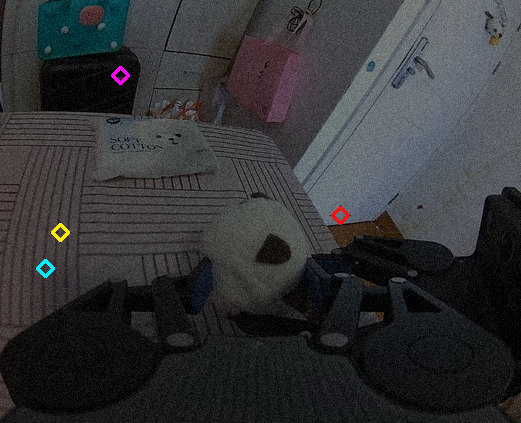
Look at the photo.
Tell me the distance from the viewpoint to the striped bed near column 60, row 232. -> ~0.171 m
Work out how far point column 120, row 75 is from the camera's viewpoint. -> ~0.671 m
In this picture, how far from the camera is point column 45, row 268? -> ~0.147 m
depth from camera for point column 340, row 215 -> ~1.345 m
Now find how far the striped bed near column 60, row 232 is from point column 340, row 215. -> ~1.314 m
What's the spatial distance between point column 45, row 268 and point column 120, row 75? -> ~0.765 m
